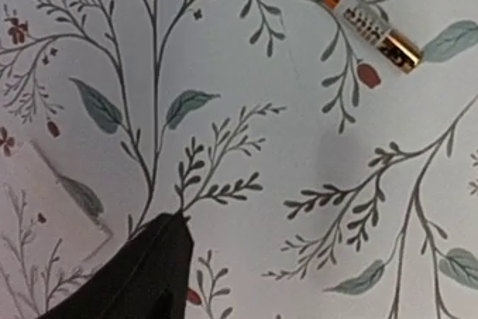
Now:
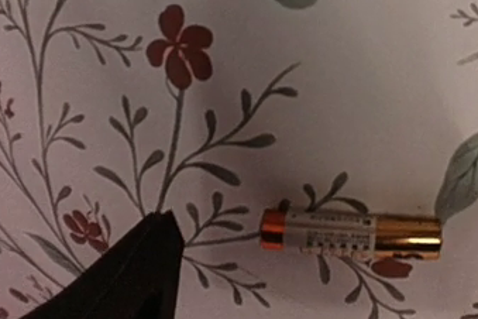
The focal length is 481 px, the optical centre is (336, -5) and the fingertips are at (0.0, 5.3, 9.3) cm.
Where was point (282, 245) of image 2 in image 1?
[335, 4]
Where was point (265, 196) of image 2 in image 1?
out of view
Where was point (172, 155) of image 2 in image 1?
out of view
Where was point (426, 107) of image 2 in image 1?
out of view
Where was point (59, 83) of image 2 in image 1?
out of view
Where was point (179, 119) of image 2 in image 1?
out of view
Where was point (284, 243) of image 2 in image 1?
[337, 5]
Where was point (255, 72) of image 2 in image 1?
out of view
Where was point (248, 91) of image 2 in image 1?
out of view
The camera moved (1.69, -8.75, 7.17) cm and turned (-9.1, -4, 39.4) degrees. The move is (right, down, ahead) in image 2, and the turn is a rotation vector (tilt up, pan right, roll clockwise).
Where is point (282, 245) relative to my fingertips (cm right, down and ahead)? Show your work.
Match in image 1: (335, 4)
Lens distortion: too large to triangulate
Depth by eye ≈ 10.5 cm
Right of the camera ≈ -1.3 cm
Down from the camera ≈ 6.0 cm
From the fingertips = (right, down, depth) - fingertips = (-1.3, 6.0, 10.5) - (0.0, 5.3, 9.3) = (-1.3, 0.7, 1.2) cm
If I closed now, would that point be between the fingertips? maybe
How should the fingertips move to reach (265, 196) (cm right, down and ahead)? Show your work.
Match in image 1: out of view, so can't triangulate
Depth by eye ≈ 11.2 cm
Right of the camera ≈ -1.8 cm
Down from the camera ≈ 5.0 cm
From the fingertips = (right, down, depth) - fingertips = (-1.8, 5.0, 11.2) - (0.0, 5.3, 9.3) = (-1.8, -0.3, 1.9) cm
If I closed now, would that point be between the fingertips? no
